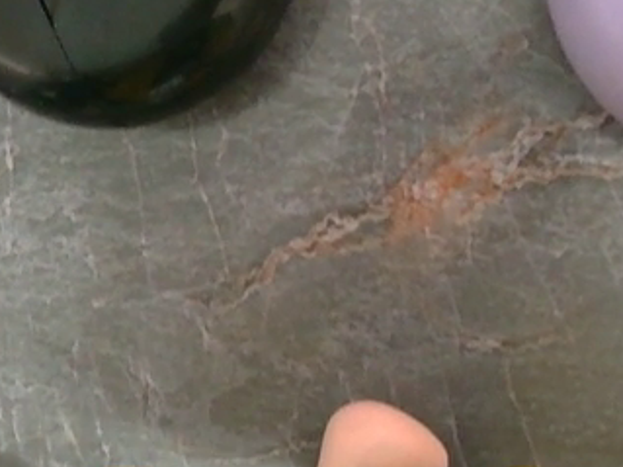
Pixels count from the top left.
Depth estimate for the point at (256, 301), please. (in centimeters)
Roughly 10.8cm from the viewpoint.
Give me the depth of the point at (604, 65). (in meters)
It's roughly 0.081m from the lens.
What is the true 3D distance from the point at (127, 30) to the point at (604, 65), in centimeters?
It's about 5.3cm.
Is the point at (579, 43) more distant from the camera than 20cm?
nope
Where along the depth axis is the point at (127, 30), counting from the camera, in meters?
Around 0.086m.
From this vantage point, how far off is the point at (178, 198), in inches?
Estimated at 4.3in.
